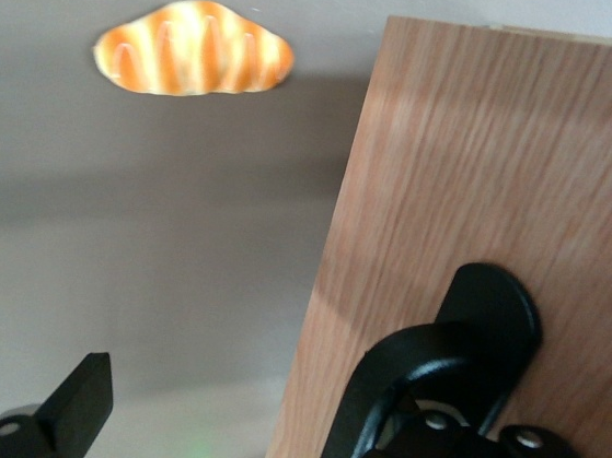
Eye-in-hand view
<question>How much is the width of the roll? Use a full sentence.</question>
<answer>To grasp the roll, the gripper must open about 6.0 centimeters.</answer>
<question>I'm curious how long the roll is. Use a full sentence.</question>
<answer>The true length of the roll, not its pixel size, is 13.3 centimeters.</answer>
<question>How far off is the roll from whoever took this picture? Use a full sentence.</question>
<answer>Measured from the camera, the roll is 27.4 centimeters away.</answer>
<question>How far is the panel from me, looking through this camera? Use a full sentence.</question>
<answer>Measured from the camera, the panel is 13.7 centimeters away.</answer>
